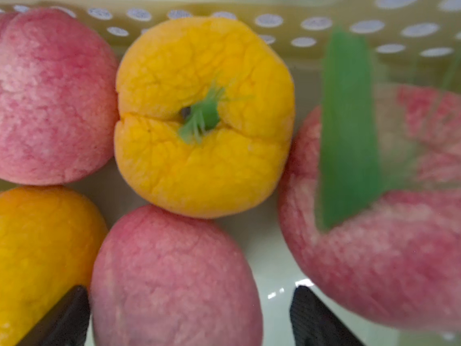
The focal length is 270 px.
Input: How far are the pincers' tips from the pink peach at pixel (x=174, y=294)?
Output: 1.0in
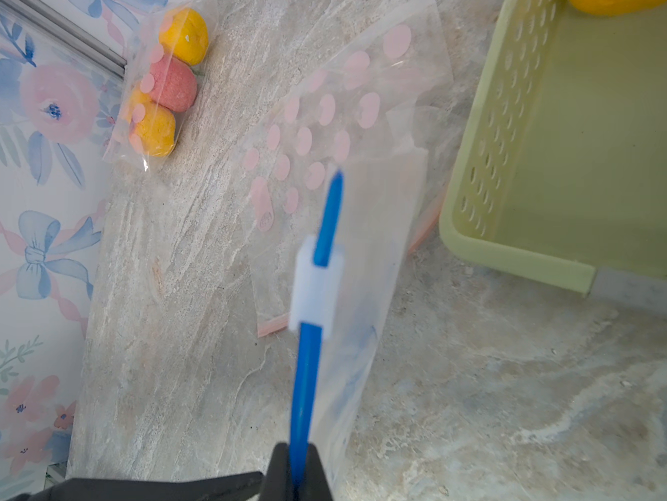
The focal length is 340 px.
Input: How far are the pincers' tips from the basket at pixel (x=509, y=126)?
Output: 8.6in
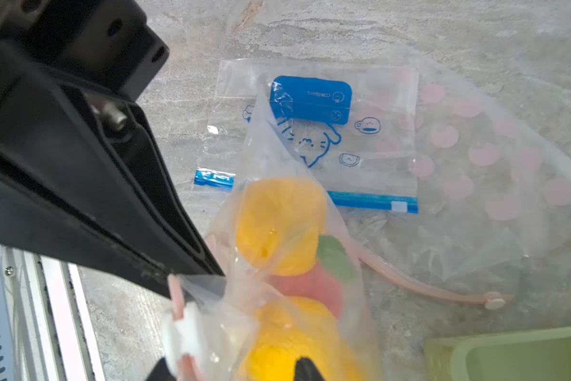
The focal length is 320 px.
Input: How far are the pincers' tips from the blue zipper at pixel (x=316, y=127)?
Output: 12.5in
